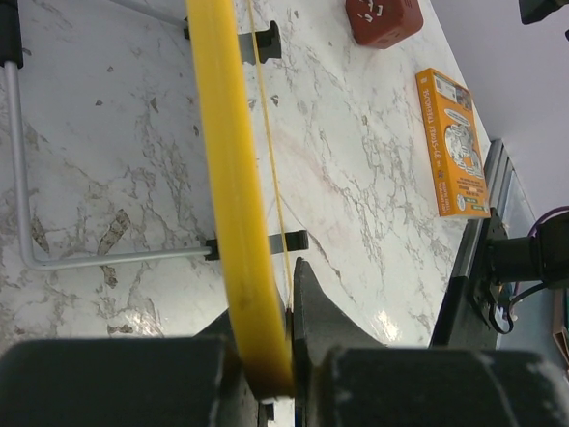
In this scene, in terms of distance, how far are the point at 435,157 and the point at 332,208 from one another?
0.761 ft

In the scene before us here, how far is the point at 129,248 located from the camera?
204mm

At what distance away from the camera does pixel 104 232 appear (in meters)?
0.197

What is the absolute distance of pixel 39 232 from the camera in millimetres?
176

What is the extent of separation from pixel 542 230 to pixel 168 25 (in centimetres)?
49.5

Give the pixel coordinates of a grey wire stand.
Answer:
[18,162]

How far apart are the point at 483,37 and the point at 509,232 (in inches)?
13.57

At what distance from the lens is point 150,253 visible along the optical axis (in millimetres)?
210

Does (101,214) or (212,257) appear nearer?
(101,214)

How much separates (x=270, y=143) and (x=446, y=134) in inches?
11.99

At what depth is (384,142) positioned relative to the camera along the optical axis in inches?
16.52

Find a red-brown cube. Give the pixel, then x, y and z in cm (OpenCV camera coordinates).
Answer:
(384, 14), at (10.2, -20.4, 38.7)

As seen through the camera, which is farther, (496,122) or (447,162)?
(496,122)

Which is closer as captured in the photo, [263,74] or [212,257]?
[212,257]

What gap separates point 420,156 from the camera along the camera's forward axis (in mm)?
475

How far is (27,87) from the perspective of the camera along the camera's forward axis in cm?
18.5

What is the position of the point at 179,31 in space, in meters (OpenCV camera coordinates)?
(-0.070, -0.121, 0.254)

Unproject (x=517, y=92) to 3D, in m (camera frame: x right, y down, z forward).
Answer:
(0.423, -0.220, 0.679)

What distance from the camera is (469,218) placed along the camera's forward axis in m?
0.522
